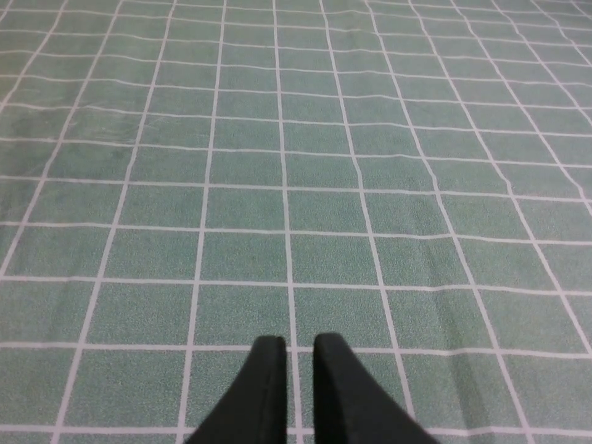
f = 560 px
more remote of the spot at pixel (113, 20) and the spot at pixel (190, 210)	spot at pixel (113, 20)
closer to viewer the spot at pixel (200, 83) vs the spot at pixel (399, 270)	spot at pixel (399, 270)
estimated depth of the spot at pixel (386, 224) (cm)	33.2
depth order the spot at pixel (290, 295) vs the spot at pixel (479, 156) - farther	spot at pixel (479, 156)
